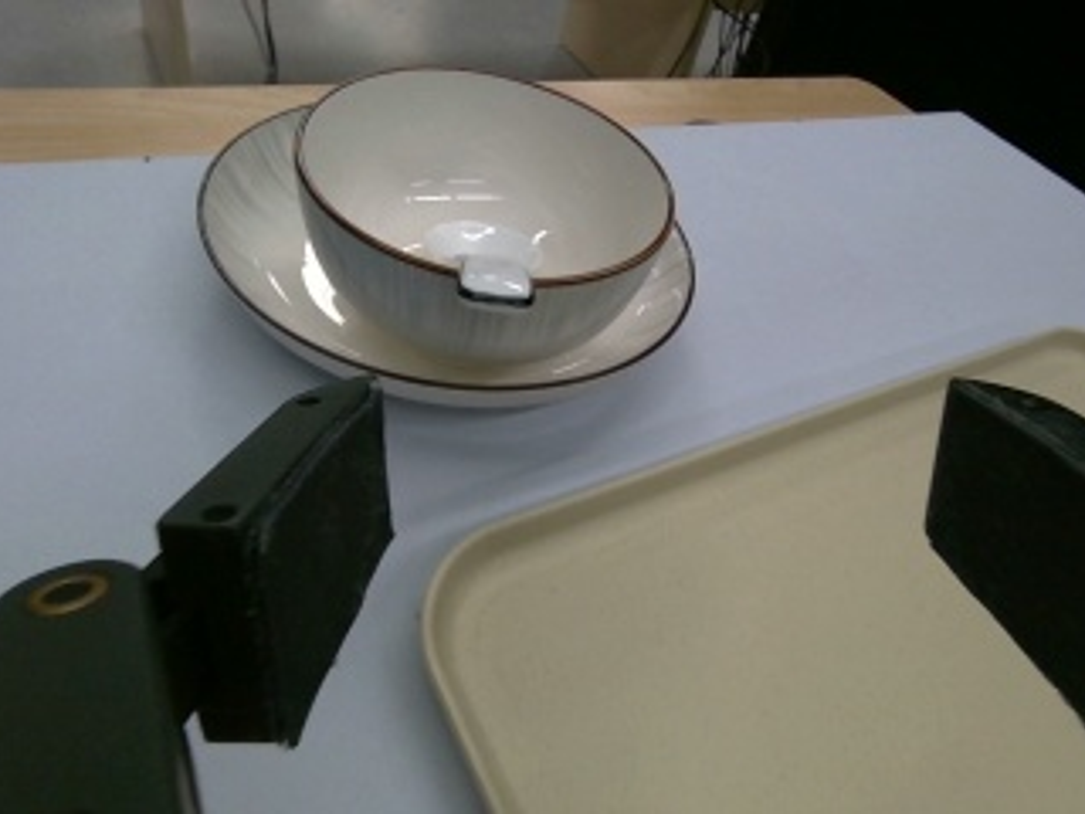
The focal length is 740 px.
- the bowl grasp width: 4.4 inches
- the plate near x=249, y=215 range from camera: 10.3 inches
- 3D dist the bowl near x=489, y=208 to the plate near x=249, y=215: 3.4 inches
